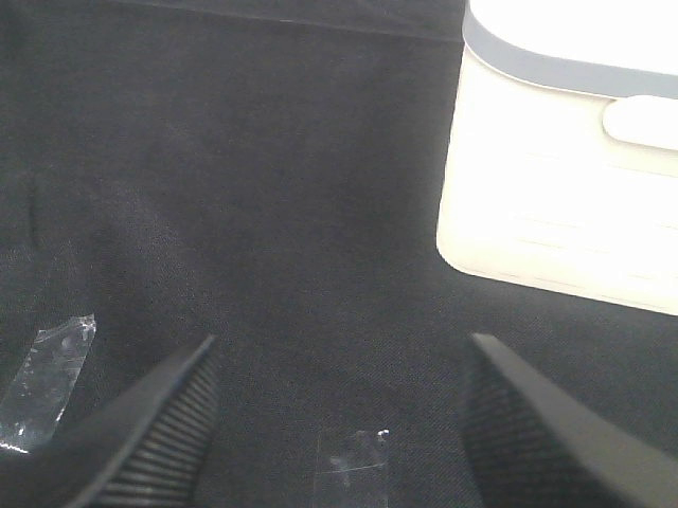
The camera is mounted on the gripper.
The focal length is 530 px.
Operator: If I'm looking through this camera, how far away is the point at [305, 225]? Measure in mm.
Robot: 454 mm
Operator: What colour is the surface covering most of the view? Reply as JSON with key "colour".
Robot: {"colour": "black"}
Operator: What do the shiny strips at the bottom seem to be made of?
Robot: Clear plastic tape
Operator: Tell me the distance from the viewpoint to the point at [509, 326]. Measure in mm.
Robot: 397 mm
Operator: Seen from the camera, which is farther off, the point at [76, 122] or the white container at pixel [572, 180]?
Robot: The point at [76, 122]
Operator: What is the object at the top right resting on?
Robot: The cream and grey object is on a black cloth-like surface.
